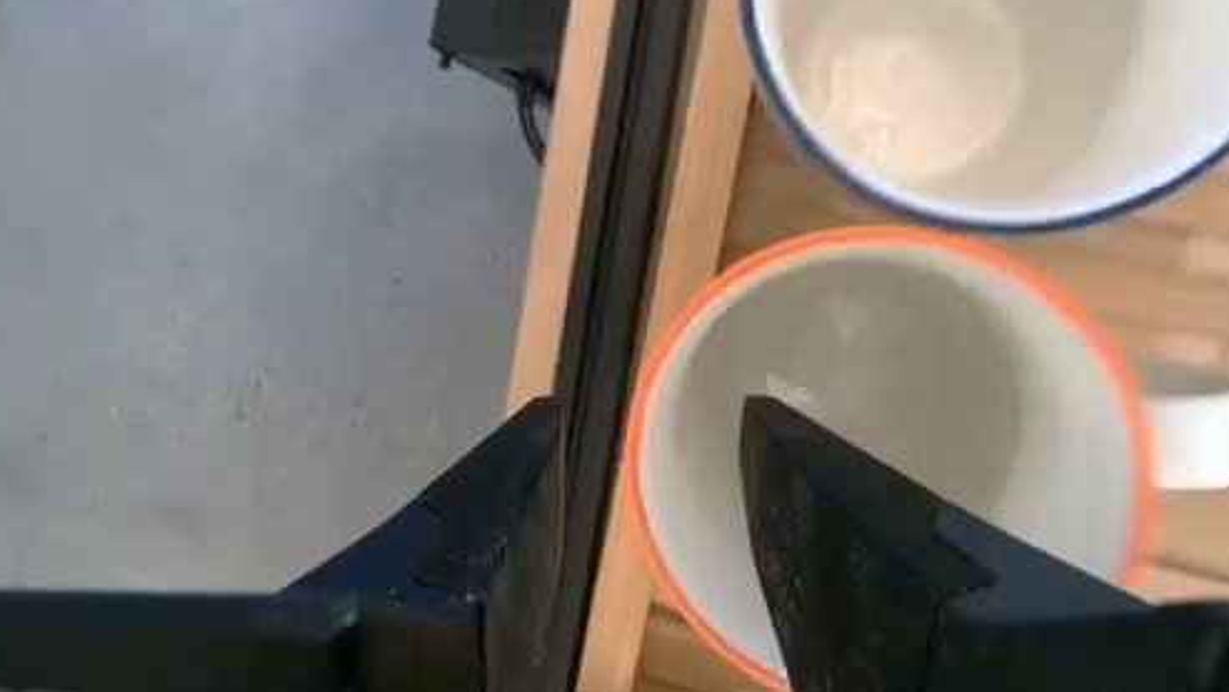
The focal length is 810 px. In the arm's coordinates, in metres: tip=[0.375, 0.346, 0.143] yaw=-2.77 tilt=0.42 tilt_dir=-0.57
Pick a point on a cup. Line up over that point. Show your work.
Cup: pixel (947, 61)
Where the gripper would land: (678, 396)
Error right in the image: about 0.059 m
Error up in the image: about 0.078 m
Image right, in the arm's axes = (cos(yaw), sin(yaw)) = (cos(-2.77), sin(-2.77)) = (-0.932, -0.363)
Image up, in the arm's axes = (-sin(yaw), cos(yaw)) = (0.363, -0.932)
Move = error right * image right + error up * image up = 0.059 * (-0.932, -0.363) + 0.078 * (0.363, -0.932) = (-0.027, -0.094) m
Target = tip + move = (0.375, 0.346) + (-0.027, -0.094) = (0.348, 0.252) m
Distance to move = sqrt((-0.027)^2 + (-0.094)^2) = 0.098 m
Lined up already (within 0.02 m)? 0.098 >= 0.02, so no
